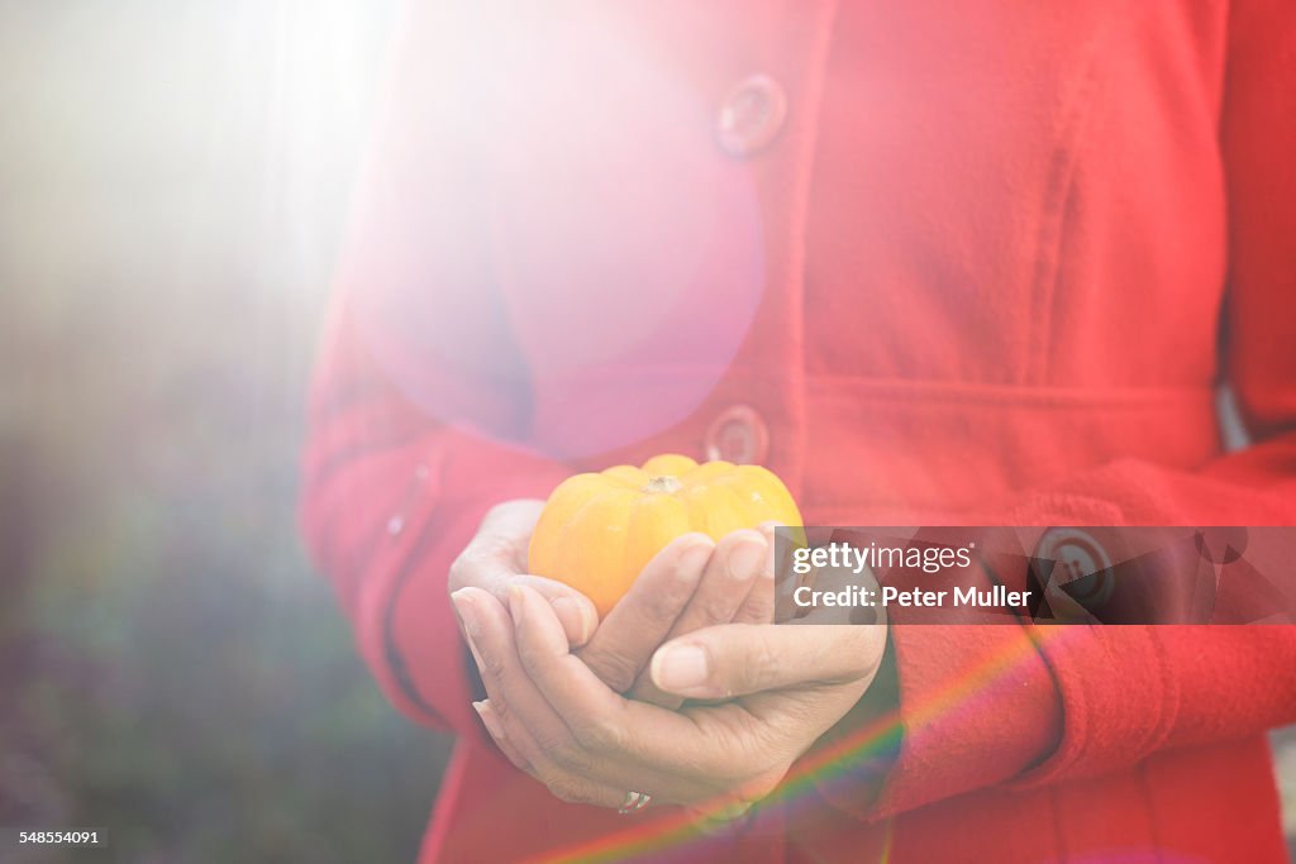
The coat button at pixel (1076, 573) further away than the spot at pixel (908, 476)? Answer yes or no.
no
Depth reading at the small pumpkin at pixel (647, 519)?
The camera is 374 millimeters from the small pumpkin at pixel (647, 519).
Is the spot at pixel (705, 582) more in the foreground than the spot at pixel (1276, 696)? Answer yes or no.
yes
Depth estimate for the spot at pixel (1278, 8), please.
425 millimeters from the camera.
How far is the small pumpkin at pixel (647, 519) from the coat button at pixel (1076, 573)?
~141 millimeters
how far apart the spot at pixel (705, 582) and the spot at pixel (1278, 8)
Around 301 millimeters, point to point.
